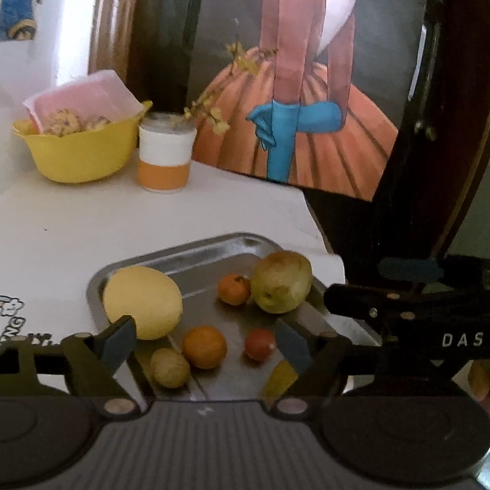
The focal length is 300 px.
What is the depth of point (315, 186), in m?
0.783
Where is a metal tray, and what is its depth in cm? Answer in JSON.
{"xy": [188, 258], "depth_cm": 29.5}
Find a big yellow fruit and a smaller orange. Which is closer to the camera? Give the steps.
Big yellow fruit: pixel (143, 307), depth ≈ 19.4 cm
Smaller orange: pixel (234, 290), depth ≈ 24.9 cm
Depths: 19.4 < 24.9
Answer: big yellow fruit
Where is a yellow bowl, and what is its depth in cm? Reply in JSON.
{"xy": [84, 153], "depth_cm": 35.5}
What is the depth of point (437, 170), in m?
0.615
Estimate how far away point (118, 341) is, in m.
0.116
